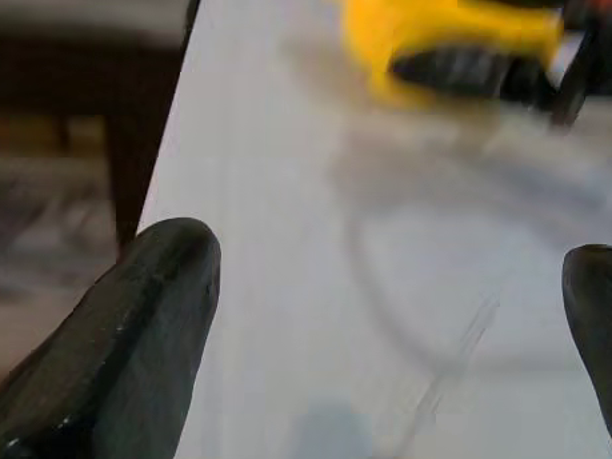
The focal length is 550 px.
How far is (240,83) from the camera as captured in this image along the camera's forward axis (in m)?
0.30

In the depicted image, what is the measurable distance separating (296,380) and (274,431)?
0.02 m

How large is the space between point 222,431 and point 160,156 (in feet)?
0.44

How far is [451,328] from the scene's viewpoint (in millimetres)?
172

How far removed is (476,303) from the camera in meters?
0.18

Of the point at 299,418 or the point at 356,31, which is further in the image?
the point at 356,31

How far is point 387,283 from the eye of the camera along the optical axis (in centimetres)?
18.6

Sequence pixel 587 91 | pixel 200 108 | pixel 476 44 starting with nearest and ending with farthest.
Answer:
1. pixel 587 91
2. pixel 476 44
3. pixel 200 108

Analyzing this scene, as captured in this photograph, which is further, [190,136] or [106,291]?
[190,136]

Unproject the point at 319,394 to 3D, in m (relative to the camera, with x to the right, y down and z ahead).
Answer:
(0.004, 0.045, 0.149)

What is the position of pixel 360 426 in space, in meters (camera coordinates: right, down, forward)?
(0.015, 0.052, 0.143)

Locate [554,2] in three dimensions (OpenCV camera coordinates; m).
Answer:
(0.115, -0.106, 0.238)

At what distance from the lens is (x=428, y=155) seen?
0.853ft

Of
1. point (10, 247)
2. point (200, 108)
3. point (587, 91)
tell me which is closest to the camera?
point (587, 91)

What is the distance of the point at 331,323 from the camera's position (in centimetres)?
16.9

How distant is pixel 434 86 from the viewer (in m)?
0.25

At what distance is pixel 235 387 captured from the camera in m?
0.15

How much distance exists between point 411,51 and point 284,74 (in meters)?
0.09

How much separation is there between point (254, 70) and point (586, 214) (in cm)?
19.9

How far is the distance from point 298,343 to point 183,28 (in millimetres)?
285

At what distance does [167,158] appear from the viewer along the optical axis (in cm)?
23.4

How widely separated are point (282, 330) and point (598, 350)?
99 mm

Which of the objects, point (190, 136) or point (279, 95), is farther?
point (279, 95)
